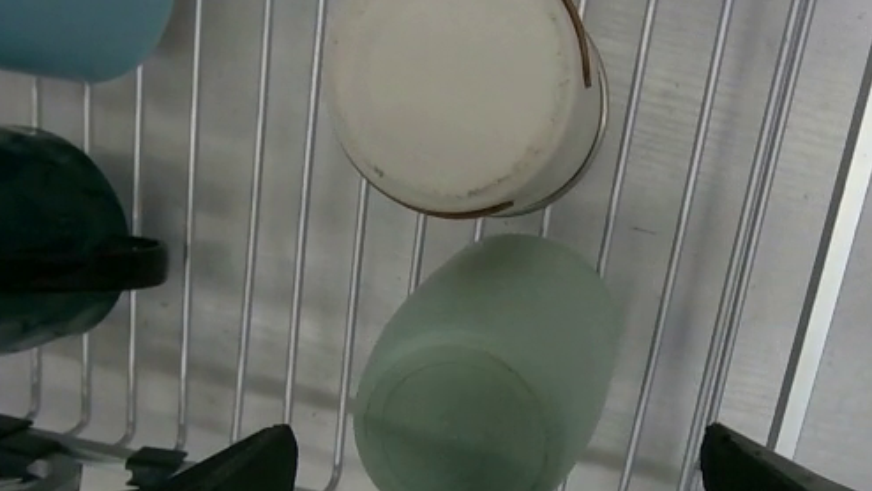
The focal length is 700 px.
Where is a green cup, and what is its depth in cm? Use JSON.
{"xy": [488, 377], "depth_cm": 16.3}
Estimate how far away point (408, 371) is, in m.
0.167
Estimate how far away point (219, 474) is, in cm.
10.9
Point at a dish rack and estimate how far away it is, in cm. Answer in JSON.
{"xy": [212, 138], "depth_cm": 31.4}
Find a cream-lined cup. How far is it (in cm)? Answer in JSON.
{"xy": [468, 82], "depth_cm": 16.7}
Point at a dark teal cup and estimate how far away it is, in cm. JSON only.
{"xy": [32, 256], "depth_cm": 21.9}
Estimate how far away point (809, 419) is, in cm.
30.6
